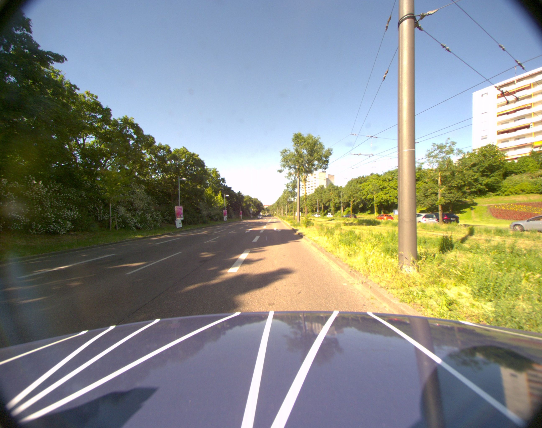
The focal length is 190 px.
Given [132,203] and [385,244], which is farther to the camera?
[132,203]

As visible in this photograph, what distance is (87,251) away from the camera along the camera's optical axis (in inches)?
407

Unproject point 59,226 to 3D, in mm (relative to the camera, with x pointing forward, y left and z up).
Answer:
(12125, 13572, -661)

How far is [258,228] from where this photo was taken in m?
23.8

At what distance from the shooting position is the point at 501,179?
3469 centimetres

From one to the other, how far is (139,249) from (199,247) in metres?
3.43

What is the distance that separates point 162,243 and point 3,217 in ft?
26.3

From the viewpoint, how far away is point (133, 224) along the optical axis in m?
17.4

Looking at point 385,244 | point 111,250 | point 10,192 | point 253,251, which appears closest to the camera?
point 385,244

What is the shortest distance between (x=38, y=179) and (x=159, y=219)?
10.0 m

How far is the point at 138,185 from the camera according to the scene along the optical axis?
76.4ft

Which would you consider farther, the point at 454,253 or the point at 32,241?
the point at 32,241

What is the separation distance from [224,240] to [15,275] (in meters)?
8.60

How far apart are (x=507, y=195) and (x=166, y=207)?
182 ft

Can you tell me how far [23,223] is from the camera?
1102 centimetres

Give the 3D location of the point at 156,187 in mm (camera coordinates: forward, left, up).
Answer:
(24567, 14972, 3711)

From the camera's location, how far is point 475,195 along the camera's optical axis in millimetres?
35312

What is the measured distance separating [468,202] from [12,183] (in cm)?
5750

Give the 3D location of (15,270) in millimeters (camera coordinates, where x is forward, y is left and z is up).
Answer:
(6721, 9051, -1937)

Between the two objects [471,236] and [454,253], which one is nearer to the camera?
[454,253]

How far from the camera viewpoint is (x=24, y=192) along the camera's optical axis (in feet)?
38.6

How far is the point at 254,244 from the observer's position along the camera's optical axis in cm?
1066

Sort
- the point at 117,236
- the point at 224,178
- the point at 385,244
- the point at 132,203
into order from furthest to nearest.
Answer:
the point at 224,178
the point at 132,203
the point at 117,236
the point at 385,244
